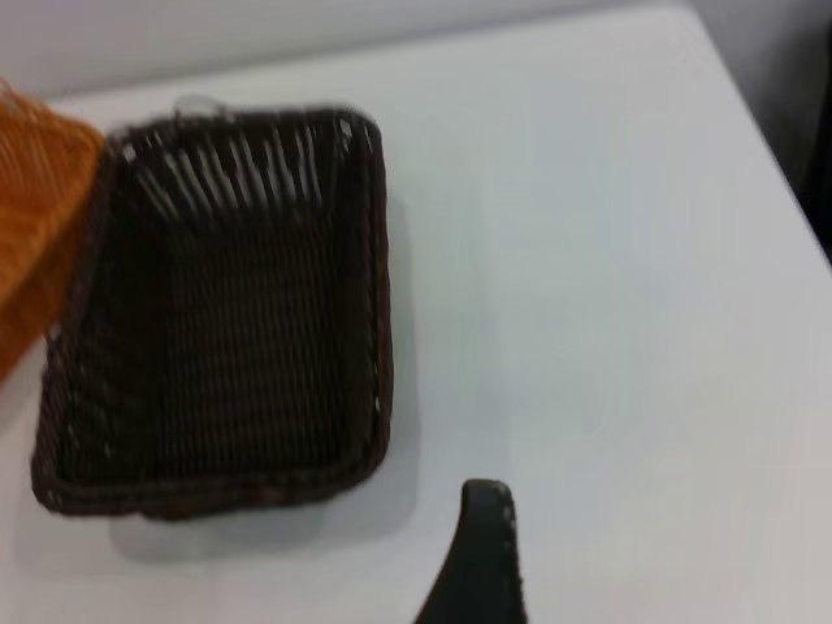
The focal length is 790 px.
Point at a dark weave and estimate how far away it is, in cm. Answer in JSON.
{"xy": [217, 377], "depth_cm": 53.4}
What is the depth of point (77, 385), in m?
0.462
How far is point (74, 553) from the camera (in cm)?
48.9
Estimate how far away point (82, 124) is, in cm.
58.9
